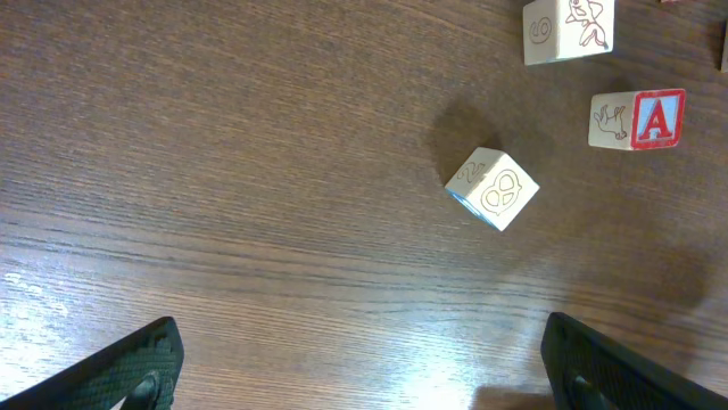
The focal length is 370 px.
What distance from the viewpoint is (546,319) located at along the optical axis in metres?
0.250

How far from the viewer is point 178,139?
0.189 metres

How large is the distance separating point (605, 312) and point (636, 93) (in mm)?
152

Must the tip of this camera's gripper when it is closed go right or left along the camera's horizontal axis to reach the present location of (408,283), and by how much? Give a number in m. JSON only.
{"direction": "right", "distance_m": 0.028}

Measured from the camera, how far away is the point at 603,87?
0.217 m

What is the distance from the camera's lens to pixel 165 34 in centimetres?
17.7

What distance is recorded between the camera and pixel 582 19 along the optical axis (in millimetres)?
174

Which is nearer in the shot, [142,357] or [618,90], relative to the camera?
[142,357]

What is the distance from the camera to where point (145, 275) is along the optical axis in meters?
0.202

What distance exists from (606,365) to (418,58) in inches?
6.63

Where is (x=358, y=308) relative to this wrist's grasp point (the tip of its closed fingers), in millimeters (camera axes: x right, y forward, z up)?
(-3, 131, -29)

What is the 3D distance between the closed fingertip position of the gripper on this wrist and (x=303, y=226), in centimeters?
12.1

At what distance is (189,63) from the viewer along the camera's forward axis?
7.15 inches

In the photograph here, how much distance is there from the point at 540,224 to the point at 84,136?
0.260 m

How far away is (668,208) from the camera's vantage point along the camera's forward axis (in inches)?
9.61

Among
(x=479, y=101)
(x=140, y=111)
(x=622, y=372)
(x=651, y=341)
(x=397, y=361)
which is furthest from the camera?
(x=651, y=341)

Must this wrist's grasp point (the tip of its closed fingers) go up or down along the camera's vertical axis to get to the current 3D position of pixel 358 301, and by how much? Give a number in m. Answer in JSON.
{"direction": "down", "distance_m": 0.024}

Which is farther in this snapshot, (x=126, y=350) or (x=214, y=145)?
(x=214, y=145)

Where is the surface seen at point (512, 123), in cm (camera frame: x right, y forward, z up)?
(8.6, 21.4, 4.8)

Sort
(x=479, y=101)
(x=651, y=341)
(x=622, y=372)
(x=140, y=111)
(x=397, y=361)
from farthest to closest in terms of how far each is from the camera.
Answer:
(x=651, y=341), (x=397, y=361), (x=479, y=101), (x=140, y=111), (x=622, y=372)

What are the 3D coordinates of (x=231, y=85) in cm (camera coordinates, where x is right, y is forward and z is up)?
(-6.8, 18.7, 6.1)

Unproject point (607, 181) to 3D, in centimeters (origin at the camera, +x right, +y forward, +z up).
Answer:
(15.4, 23.2, 1.5)

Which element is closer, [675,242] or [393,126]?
[393,126]

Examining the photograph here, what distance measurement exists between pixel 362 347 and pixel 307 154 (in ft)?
0.412

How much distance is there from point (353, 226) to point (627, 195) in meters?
0.179

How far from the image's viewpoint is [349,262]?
218 millimetres

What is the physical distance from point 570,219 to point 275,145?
18.7 cm
